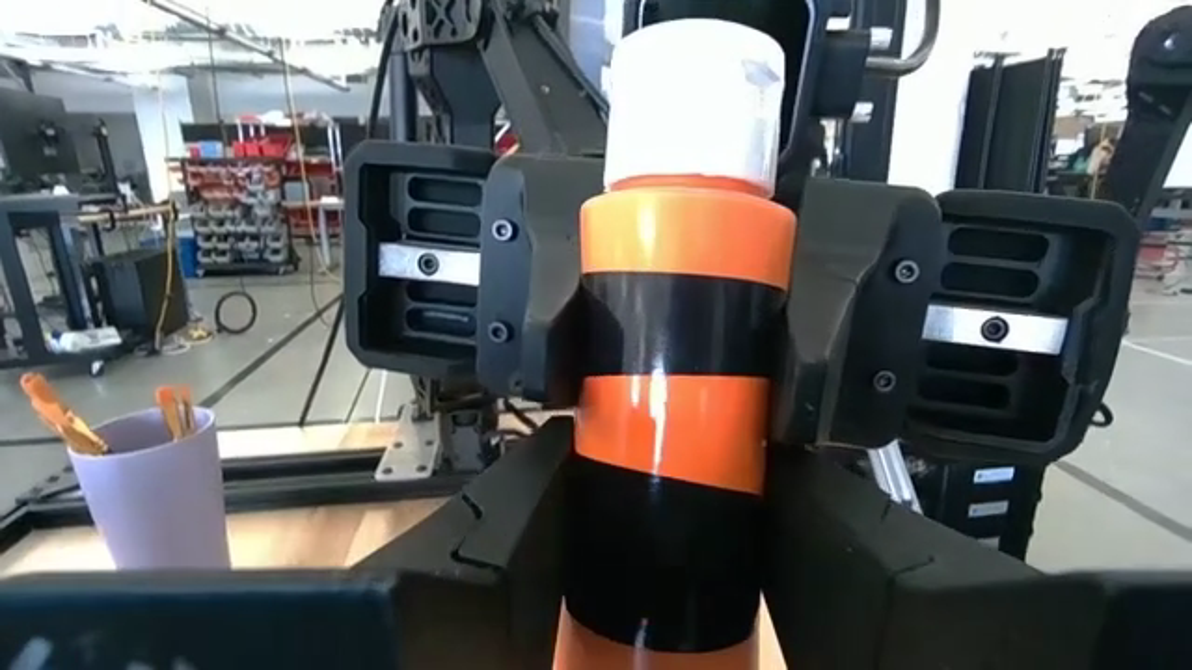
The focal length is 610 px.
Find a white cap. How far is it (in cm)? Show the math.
Location: (697, 71)
Opposite edges: (610, 101), (780, 107)
Apparent size = √((780 - 610)² + (107 - 101)²) = 170 px
True size ≈ 2.6 cm
Distance from the camera = focal length · true size / apparent size = 610 · 2.6 / 170 = 9.3 cm
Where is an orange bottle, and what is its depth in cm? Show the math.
Location: (684, 231)
Opposite edges: (589, 342), (773, 352)
Apparent size = √((773 - 589)² + (352 - 342)²) = 184 px
True size ≈ 2.7 cm
Distance from the camera = focal length · true size / apparent size = 610 · 2.7 / 184 = 9.0 cm
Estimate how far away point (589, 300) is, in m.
0.092
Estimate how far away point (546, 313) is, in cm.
8.4
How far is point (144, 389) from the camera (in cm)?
297.0
